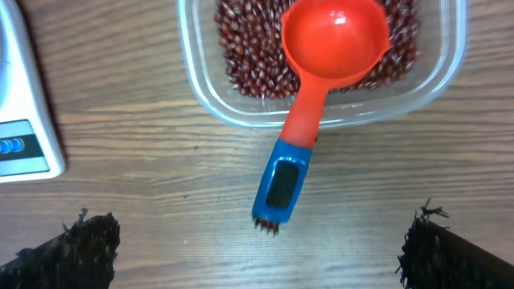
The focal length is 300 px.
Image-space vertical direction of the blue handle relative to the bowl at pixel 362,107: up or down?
Down.
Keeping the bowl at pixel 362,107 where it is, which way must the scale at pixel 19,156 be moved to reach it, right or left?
Right.
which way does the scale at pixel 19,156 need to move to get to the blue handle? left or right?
Right.
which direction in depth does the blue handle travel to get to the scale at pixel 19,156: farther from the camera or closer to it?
Farther.
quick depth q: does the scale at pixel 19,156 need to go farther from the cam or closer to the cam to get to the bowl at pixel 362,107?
Closer.
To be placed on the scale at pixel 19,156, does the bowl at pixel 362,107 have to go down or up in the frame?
Down.
